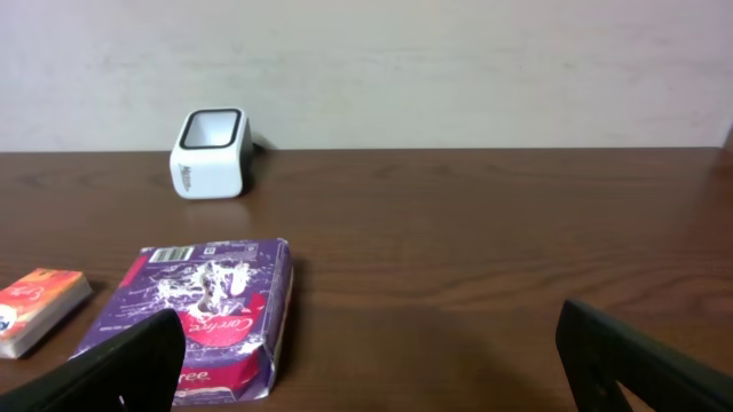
Could you estimate how far the spot at (115,166) is from the camera, in inches? A rough figure will do. Answer: about 24 inches
If you measured straight from the spot at (387,47) to the spot at (115,166) with a ruler, what would you get, in inches? A rough figure will do. Answer: about 19 inches
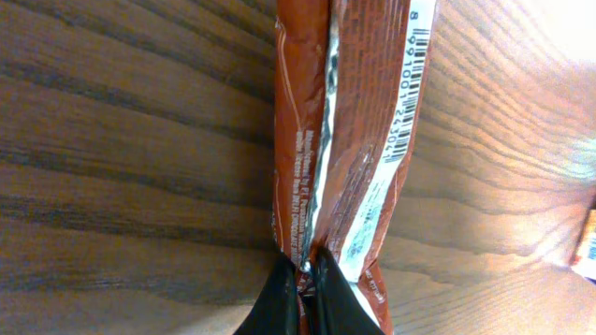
Could you estimate how far the spot at (399,27) is from the camera, in inches? A rough figure will do. Answer: about 3 inches
If you measured straight from the spot at (547,153) to the spot at (449,139) with a ruler, what would you get, in inches? A rough figure will do. Answer: about 6 inches
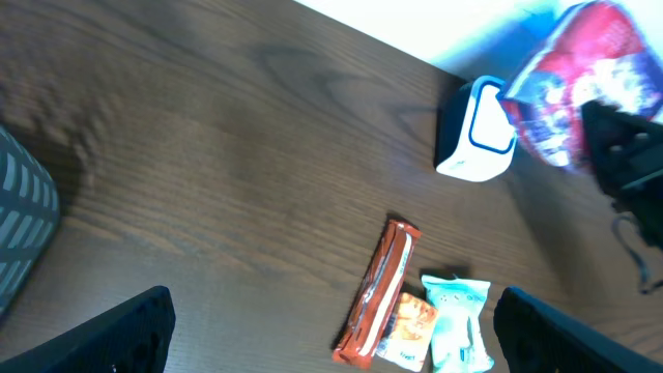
Could you estimate how far the spot at (594,271) is from the camera, in inches? A rough figure will do. Answer: about 21 inches
If you measured straight from the spot at (566,270) to the spot at (437,137) with a ruler, what would you get, in inches? A rough figure will do. Answer: about 12 inches
